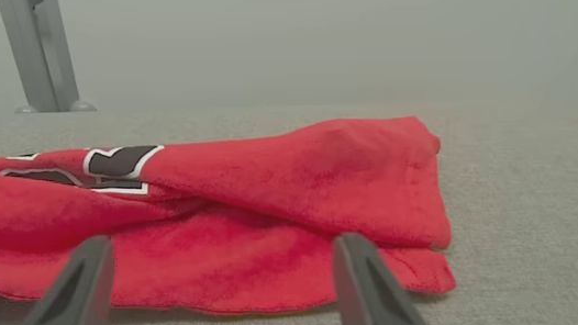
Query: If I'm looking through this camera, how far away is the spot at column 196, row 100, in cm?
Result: 72.3 centimetres
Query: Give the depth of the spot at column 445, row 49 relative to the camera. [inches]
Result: 27.5 inches
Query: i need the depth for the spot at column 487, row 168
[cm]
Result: 32.9 centimetres
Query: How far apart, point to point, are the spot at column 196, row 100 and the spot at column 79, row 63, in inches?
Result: 6.3 inches
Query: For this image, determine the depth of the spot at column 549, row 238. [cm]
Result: 27.1 centimetres
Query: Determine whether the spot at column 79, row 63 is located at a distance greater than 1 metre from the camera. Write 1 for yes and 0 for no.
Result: 0
